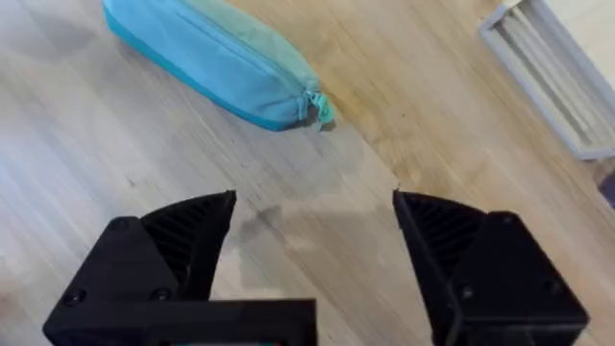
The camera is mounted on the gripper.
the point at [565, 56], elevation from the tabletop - 3.2 cm.
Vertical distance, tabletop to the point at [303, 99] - 6.4 cm.
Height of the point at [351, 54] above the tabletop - 0.0 cm.
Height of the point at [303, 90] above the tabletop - 7.0 cm.
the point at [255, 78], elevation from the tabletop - 8.3 cm.
